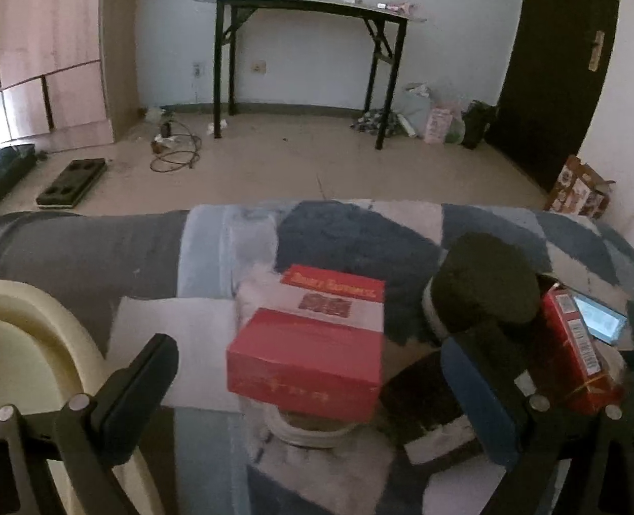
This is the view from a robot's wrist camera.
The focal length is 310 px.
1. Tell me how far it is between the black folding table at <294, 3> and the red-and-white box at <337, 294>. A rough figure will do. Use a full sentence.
Between the black folding table at <294, 3> and the red-and-white box at <337, 294>, the distance is 1292 mm.
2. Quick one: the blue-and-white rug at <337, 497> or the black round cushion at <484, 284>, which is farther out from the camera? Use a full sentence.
Checking the black round cushion at <484, 284> against the blue-and-white rug at <337, 497>, the farther from the camera turns out to be the black round cushion.
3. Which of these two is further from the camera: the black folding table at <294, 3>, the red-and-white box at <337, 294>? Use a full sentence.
Checking the black folding table at <294, 3> against the red-and-white box at <337, 294>, the farther from the camera turns out to be the black folding table.
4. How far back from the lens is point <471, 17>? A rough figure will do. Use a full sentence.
Point <471, 17> lies at roughly 1232 mm from the camera.
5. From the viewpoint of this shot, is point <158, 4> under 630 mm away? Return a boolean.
false
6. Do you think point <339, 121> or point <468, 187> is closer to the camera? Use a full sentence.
The nearer to the camera, of point <339, 121> and point <468, 187>, is point <468, 187>.
